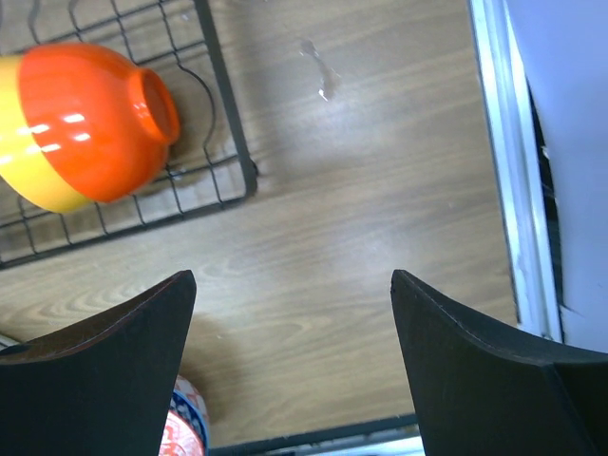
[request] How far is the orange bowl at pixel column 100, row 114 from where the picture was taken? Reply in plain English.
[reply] 22.3 centimetres from the camera.
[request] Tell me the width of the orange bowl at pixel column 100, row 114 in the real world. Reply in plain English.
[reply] About 8.9 centimetres.
